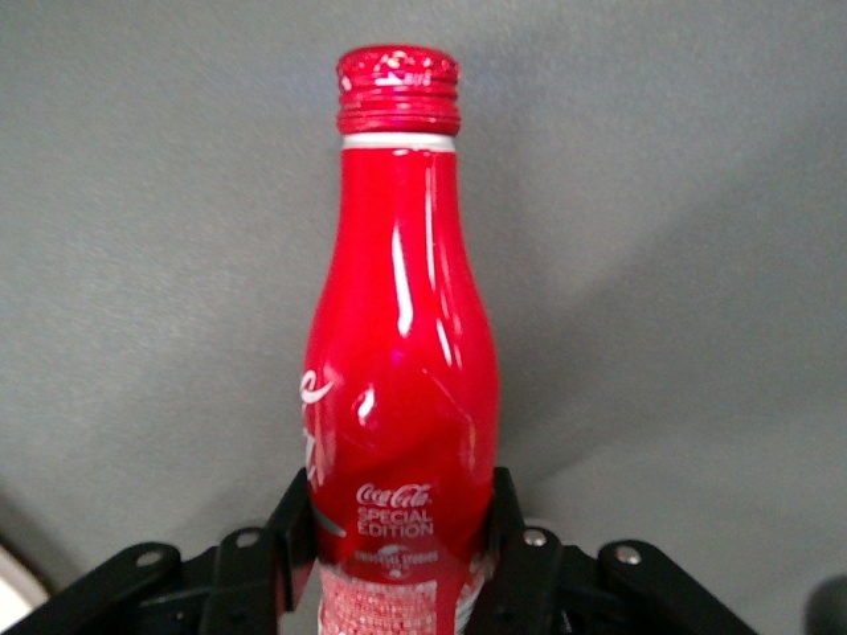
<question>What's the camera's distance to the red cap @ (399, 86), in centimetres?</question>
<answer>10.2 centimetres</answer>
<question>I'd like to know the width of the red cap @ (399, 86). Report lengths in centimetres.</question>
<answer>1.7 centimetres</answer>
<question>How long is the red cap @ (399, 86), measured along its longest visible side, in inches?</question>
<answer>1.0 inches</answer>
